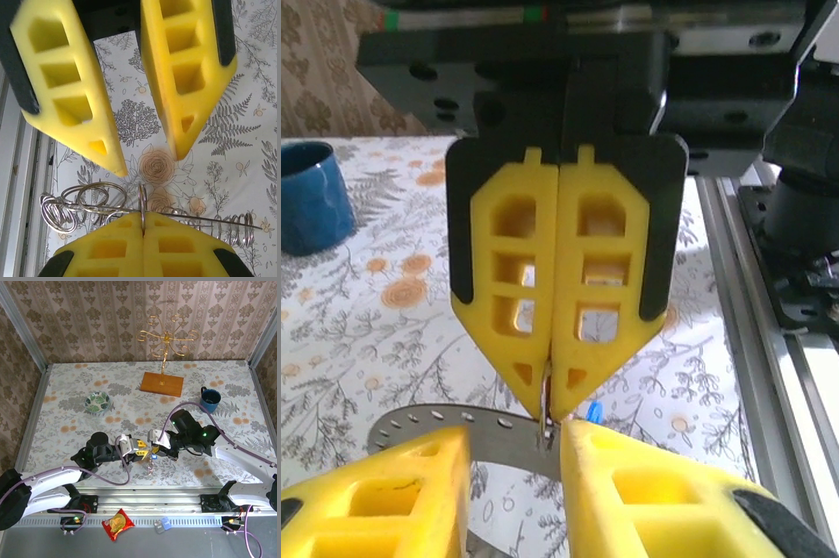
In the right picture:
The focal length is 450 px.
Are the gripper fingertips closer than 60 centimetres to the metal rail @ (782, 383)? True or false?
Answer: true
